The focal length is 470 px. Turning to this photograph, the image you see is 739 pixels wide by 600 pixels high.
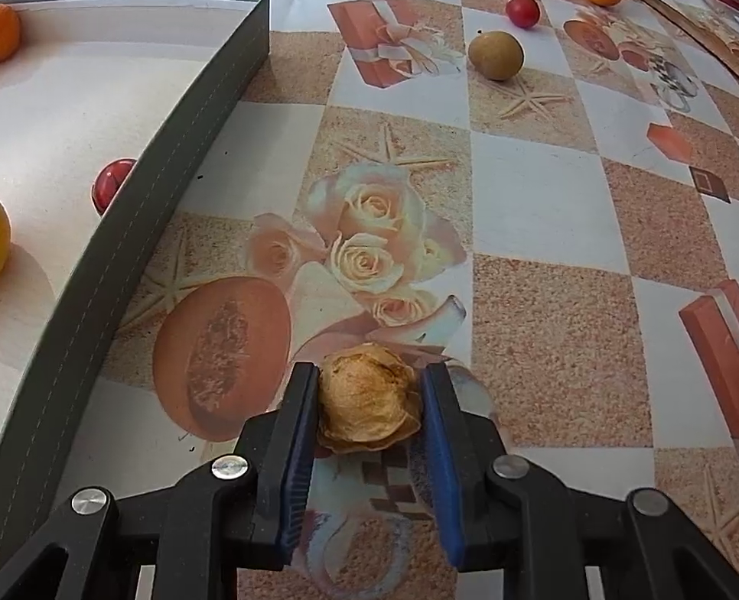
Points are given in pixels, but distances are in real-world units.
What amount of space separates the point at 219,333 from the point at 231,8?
158mm

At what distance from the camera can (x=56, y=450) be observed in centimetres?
10.2

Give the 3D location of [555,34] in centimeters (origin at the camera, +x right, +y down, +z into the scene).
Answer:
(12.2, -16.9, 25.1)

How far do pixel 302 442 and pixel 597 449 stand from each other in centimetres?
9.3

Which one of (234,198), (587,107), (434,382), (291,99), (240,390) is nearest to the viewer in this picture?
(434,382)

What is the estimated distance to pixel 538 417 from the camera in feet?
0.429

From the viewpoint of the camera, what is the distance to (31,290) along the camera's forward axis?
0.130 meters

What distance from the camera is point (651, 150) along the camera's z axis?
201 millimetres

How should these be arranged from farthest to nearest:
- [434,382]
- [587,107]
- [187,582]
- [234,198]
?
[587,107]
[234,198]
[434,382]
[187,582]

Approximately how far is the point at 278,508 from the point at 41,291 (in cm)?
11.9

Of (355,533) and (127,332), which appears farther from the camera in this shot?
(127,332)

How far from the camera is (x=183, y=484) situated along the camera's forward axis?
71 mm

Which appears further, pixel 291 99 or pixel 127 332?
pixel 291 99

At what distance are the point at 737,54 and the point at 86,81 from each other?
53.3 cm

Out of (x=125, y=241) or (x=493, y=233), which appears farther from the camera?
(x=493, y=233)

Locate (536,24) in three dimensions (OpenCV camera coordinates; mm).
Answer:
(110, -178, 255)

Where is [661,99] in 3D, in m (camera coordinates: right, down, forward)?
(0.180, -0.119, 0.229)

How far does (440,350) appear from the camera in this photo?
13.9cm

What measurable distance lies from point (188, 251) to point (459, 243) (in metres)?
0.092

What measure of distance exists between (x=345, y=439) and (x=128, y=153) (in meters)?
0.140

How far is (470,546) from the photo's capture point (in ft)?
0.209

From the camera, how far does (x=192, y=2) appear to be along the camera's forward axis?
0.186 metres

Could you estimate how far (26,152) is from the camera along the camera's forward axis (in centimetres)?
16.0
